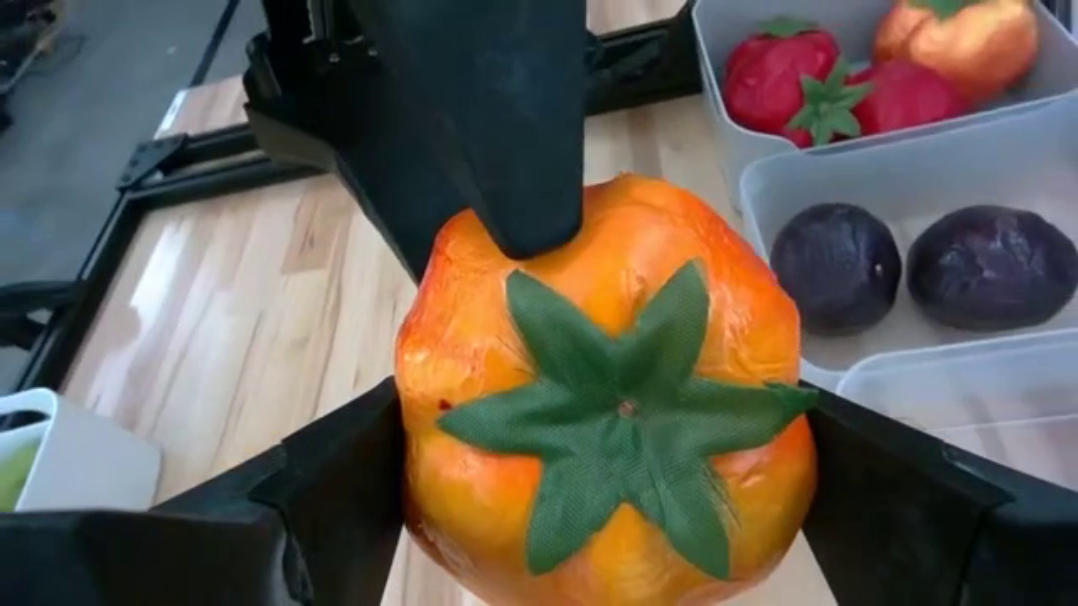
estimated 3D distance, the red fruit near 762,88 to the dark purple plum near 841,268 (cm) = 11.9
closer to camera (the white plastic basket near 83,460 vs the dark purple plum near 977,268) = dark purple plum
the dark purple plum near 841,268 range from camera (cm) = 25.0
